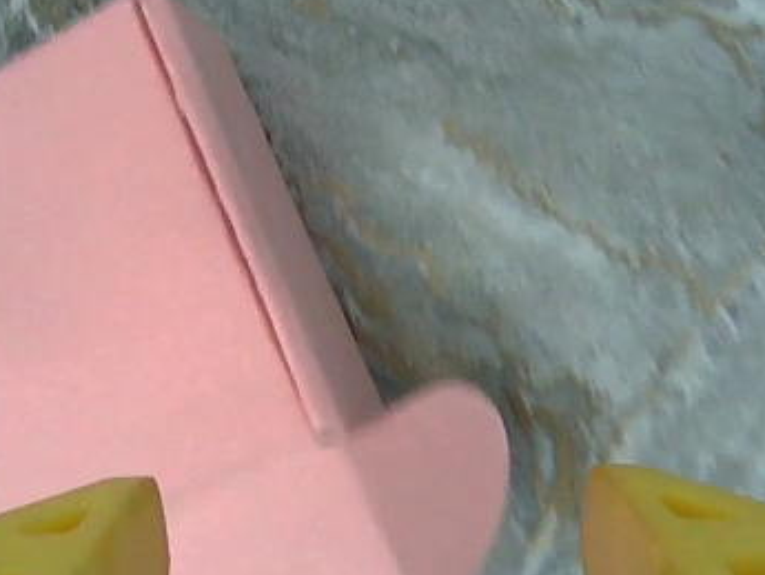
* **forward gap from fingertips along the tool axis to the pink card paper box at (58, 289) (cm):** 8.4
* **left or right from the gripper to the pink card paper box:** left
